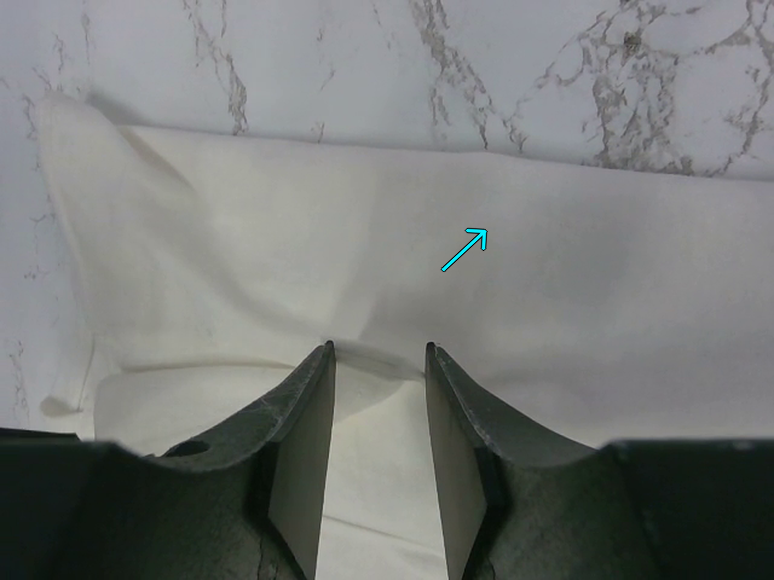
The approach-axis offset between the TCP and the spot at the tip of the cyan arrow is 3.4 centimetres.
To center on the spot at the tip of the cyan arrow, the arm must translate right.
